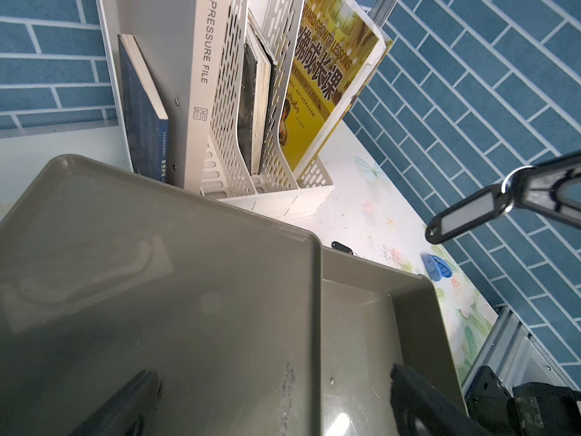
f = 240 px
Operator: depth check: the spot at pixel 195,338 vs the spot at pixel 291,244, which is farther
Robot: the spot at pixel 291,244
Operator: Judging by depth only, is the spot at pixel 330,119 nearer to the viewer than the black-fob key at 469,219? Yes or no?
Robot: no
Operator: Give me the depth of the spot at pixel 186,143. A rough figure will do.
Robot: approx. 0.26 m
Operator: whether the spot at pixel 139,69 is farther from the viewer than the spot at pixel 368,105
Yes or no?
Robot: no
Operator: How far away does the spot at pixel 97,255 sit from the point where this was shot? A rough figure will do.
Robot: approx. 0.14 m
